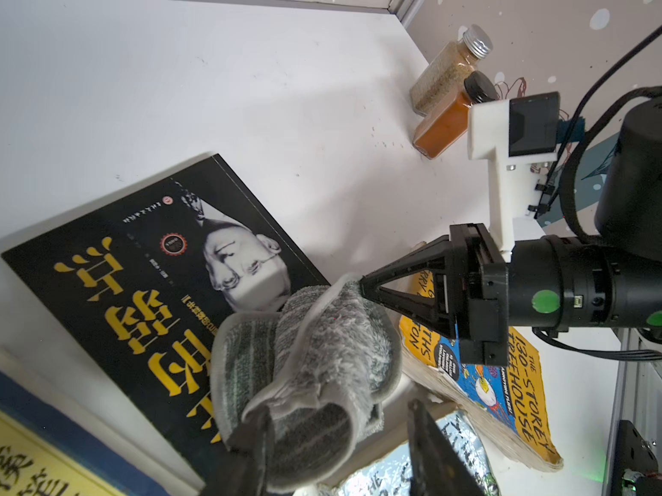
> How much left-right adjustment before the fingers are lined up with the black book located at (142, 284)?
left: 126 mm
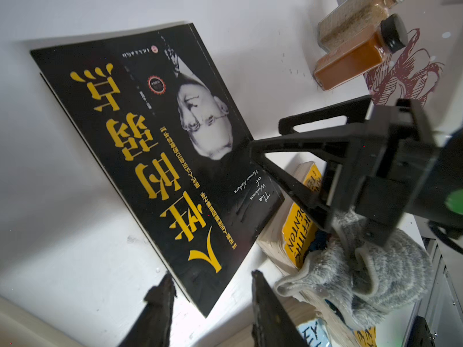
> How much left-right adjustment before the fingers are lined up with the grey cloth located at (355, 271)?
right: 153 mm
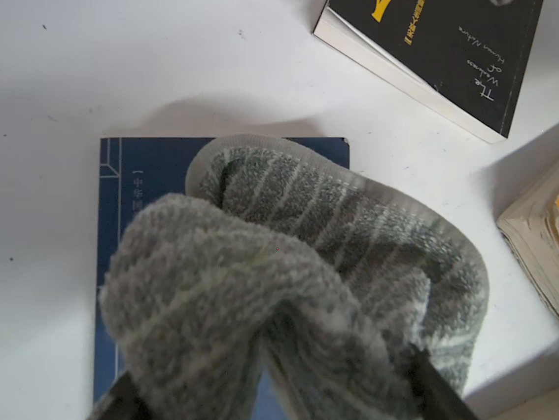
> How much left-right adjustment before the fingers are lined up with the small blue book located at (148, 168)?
left: 68 mm
